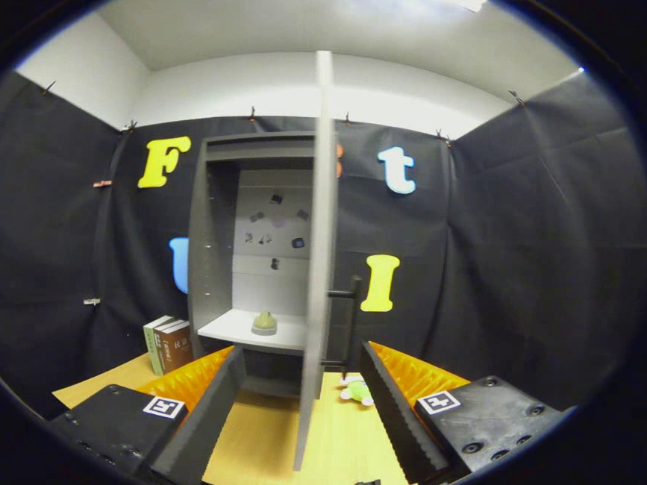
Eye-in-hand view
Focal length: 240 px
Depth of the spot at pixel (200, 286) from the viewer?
62.7 cm
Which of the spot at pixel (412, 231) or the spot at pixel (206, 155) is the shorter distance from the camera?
The spot at pixel (206, 155)
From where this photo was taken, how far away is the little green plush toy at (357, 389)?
66.1 cm
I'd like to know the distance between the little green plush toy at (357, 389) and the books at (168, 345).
65.4 cm
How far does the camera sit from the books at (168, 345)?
63.2 cm
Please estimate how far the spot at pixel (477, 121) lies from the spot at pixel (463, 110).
12.6 cm
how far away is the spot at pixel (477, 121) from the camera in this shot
118.8 cm
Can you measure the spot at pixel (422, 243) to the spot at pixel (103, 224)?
162.8 cm
